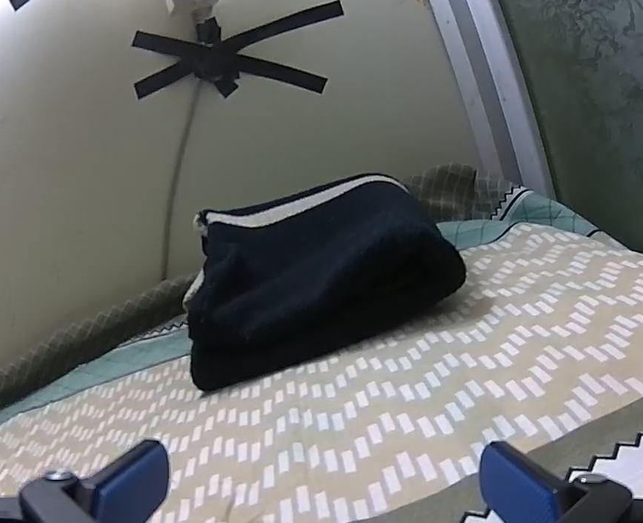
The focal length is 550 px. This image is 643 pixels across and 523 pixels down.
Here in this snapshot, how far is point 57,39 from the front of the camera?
518 mm

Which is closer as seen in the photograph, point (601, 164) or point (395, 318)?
point (395, 318)

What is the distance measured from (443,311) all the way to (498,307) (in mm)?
36

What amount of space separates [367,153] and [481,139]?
0.132 m

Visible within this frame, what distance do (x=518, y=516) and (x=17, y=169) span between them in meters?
0.584

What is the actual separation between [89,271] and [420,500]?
0.478m

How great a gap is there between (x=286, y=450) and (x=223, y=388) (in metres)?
0.113

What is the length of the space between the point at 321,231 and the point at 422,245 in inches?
4.44

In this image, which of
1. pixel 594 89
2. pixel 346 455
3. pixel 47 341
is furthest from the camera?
pixel 47 341

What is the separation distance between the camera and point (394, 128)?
599 millimetres

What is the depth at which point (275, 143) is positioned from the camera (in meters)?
0.578

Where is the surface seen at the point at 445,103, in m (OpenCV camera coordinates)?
(0.139, -0.180, 0.604)

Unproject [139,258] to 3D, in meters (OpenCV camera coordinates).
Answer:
(-0.192, -0.006, 0.568)

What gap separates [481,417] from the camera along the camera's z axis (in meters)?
0.216

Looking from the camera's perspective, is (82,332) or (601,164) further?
(82,332)

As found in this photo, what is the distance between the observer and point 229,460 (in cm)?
25.0

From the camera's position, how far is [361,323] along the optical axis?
33.5cm

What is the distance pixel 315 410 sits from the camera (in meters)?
0.269

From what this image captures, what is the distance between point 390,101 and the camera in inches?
23.35

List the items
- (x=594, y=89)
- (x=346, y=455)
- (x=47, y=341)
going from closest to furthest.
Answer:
(x=346, y=455) → (x=594, y=89) → (x=47, y=341)

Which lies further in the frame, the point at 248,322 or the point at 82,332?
the point at 82,332

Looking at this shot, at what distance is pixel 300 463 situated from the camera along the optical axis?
0.228 metres

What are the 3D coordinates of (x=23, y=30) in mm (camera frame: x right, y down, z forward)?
(-322, -259, 508)
